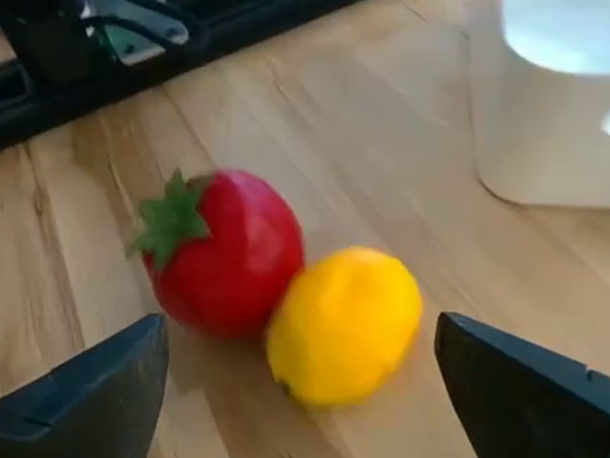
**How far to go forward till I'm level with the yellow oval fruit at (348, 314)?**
It's 1.9 inches.

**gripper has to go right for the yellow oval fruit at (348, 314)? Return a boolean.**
true

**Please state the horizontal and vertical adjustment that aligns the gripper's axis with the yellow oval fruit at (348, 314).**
Move 0.7 inches to the right and 0.8 inches down.

